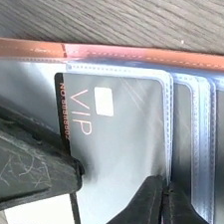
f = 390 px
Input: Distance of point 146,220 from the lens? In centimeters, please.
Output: That's 9.7 centimeters.
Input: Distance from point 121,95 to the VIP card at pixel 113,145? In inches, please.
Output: Roughly 0.9 inches.
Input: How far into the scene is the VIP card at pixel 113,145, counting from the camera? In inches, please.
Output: About 6.3 inches from the camera.
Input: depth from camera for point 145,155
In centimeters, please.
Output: That's 14.9 centimeters.
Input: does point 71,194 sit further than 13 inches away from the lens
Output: no
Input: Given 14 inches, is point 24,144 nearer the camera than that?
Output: yes
